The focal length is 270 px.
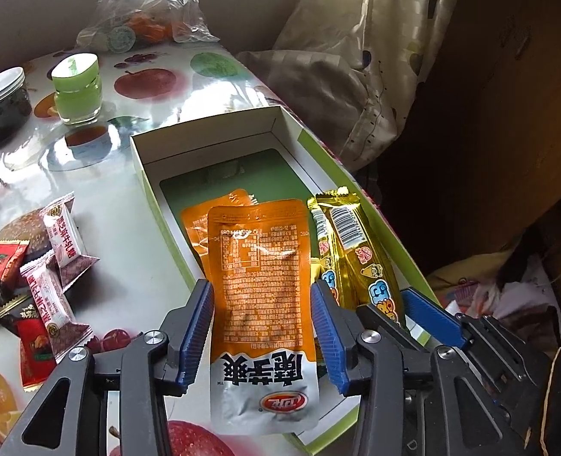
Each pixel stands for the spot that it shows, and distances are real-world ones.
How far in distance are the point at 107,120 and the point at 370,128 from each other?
0.518m

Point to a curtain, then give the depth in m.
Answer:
(369, 39), 0.417 m

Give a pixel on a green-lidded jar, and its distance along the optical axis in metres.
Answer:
(77, 90), 0.170 metres

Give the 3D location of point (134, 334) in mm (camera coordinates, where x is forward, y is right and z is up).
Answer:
(136, -89, -67)

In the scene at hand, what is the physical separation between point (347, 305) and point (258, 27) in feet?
2.122

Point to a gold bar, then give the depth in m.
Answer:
(352, 249), 0.168 m

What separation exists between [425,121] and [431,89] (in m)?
0.106

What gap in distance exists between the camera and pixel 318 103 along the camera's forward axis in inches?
20.72

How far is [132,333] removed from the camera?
136mm

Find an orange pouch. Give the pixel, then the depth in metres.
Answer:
(261, 275), 0.126 metres

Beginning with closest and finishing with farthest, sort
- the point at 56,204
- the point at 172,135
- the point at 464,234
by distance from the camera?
the point at 56,204, the point at 172,135, the point at 464,234

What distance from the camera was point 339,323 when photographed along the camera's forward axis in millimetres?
88

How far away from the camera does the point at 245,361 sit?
11.2 cm

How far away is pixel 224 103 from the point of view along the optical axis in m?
0.277

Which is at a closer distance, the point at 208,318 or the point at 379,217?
the point at 208,318

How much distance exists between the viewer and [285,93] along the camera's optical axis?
525 mm

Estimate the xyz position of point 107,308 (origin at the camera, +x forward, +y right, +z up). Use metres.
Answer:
(0.137, -0.109, -0.053)

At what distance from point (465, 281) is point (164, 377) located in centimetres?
90.9

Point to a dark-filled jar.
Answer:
[6,103]

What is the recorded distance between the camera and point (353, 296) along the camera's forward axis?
0.547ft

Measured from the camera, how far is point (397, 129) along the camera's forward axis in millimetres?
546

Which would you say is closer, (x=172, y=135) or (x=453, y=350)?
(x=453, y=350)
